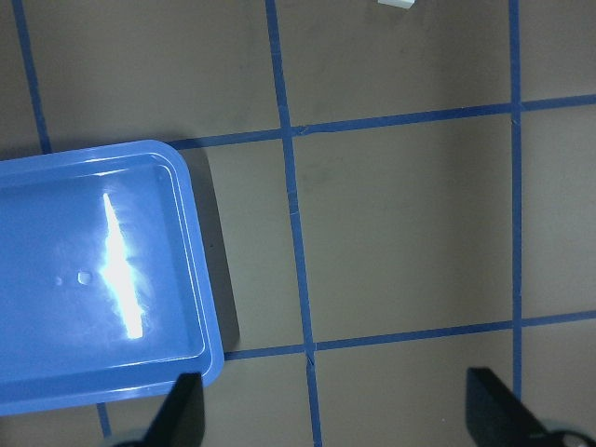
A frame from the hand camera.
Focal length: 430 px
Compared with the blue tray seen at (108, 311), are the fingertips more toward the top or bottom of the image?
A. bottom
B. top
A. bottom

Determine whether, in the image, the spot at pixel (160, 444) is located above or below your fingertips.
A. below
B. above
A. below

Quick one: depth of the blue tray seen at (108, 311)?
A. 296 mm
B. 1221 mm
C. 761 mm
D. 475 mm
D. 475 mm

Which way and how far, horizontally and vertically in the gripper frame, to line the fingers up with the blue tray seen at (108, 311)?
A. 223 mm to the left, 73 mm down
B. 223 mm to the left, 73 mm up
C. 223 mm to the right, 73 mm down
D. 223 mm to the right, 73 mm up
A. 223 mm to the left, 73 mm down

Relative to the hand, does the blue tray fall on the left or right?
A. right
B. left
B. left

